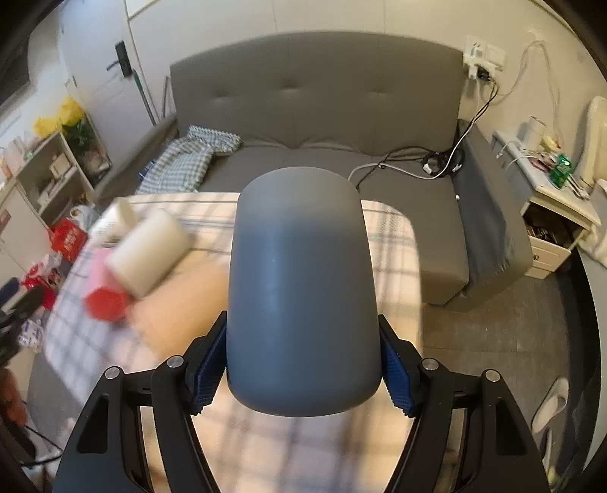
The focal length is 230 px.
The distance from the camera to point (356, 256) is 96 mm.
Point (125, 274) and point (429, 83) differ in depth, and the closer of them is point (125, 274).
Point (225, 433) lies at roughly 162 mm from the camera.
From point (356, 256) to point (429, 83) it is 781 mm.
Point (269, 166) lies at roughly 753 mm from the camera.
